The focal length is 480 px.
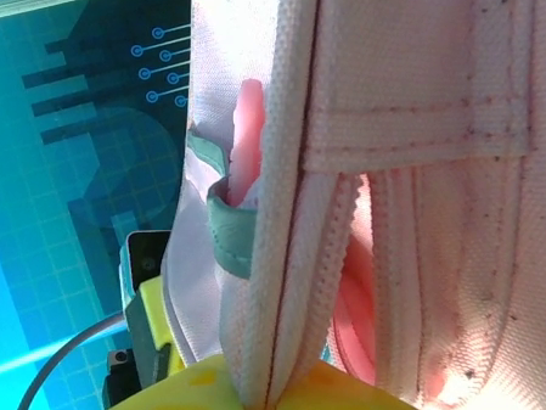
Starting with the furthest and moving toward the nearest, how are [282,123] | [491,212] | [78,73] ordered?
[78,73] > [491,212] > [282,123]

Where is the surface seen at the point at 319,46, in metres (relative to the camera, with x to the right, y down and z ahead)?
(0.006, -0.022, 0.066)

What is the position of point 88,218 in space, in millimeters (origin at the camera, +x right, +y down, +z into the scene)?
(-273, 20, 691)

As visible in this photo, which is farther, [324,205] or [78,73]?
[78,73]

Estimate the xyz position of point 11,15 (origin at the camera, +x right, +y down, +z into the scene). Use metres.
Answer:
(-0.381, -0.277, 0.674)

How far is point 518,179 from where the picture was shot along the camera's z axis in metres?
0.088

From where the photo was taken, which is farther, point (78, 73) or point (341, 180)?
point (78, 73)

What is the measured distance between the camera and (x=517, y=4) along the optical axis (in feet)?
0.265

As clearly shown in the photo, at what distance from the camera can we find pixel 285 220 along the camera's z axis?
69 millimetres

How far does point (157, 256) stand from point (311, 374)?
220 mm

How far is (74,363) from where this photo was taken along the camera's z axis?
2.195ft

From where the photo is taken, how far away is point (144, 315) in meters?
0.202

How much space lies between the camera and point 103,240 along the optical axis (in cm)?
69.5

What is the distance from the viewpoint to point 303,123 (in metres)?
0.069

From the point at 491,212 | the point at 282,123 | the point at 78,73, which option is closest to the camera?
the point at 282,123

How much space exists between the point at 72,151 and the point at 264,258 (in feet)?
2.271

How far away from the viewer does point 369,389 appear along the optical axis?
0.248 feet

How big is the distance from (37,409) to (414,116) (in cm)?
73.9

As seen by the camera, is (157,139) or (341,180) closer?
(341,180)

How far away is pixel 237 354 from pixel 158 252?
0.734 ft

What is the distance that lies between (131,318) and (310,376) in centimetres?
15.7

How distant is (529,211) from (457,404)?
50 mm

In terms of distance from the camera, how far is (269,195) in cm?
6.8
